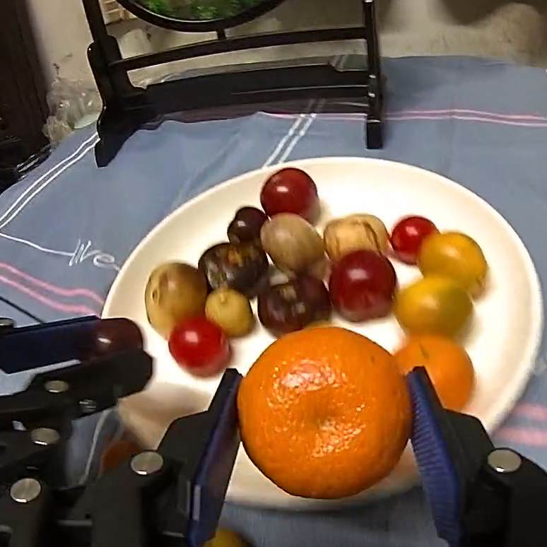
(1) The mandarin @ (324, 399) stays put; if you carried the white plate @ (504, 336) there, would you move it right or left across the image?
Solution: Left
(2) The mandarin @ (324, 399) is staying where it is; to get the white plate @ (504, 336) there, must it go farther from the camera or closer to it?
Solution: Closer
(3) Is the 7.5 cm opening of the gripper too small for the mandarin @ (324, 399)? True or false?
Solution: False
